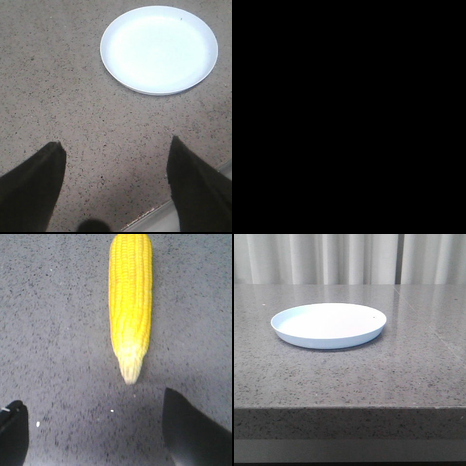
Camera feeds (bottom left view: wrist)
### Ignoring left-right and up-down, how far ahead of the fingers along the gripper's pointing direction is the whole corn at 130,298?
Around 0.175 m

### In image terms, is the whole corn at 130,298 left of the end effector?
Nope

